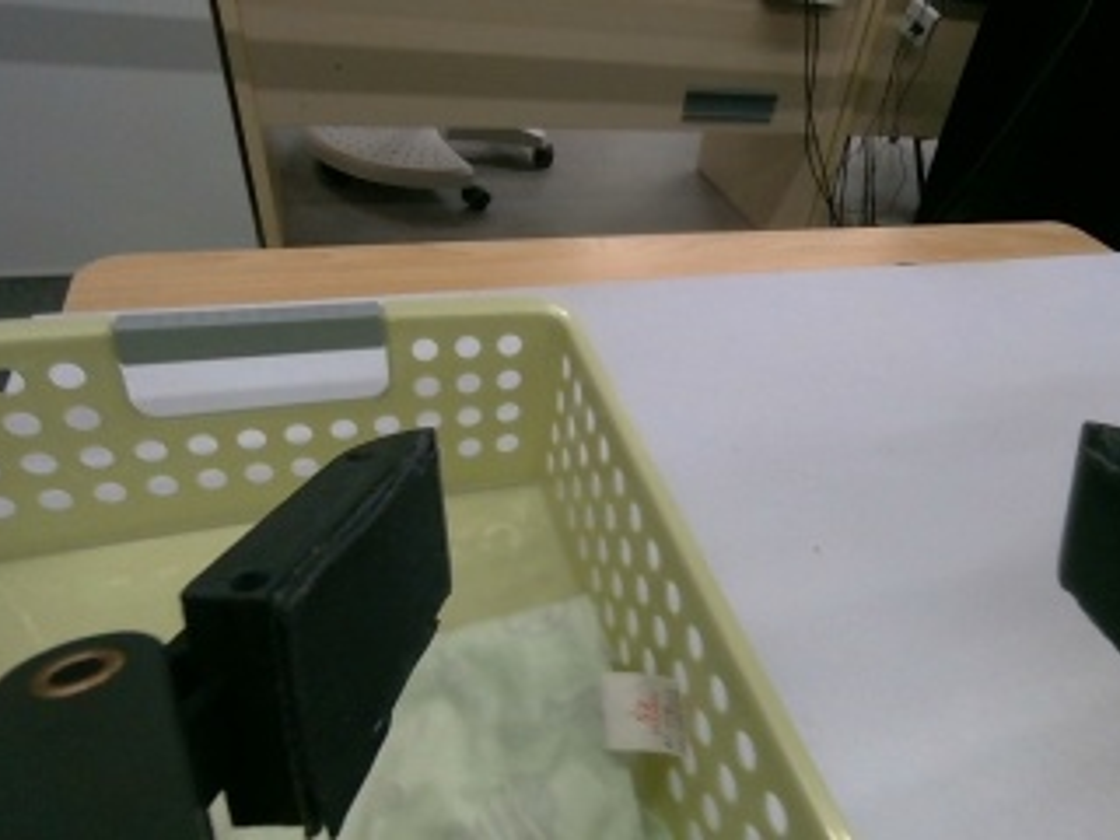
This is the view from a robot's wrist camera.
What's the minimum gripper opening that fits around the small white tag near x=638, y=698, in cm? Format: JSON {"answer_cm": 2.3}
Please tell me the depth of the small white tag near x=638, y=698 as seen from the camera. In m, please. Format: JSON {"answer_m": 0.212}
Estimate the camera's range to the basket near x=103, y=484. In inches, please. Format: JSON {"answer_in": 9.9}
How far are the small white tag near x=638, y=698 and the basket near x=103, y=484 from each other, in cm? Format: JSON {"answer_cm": 19.4}
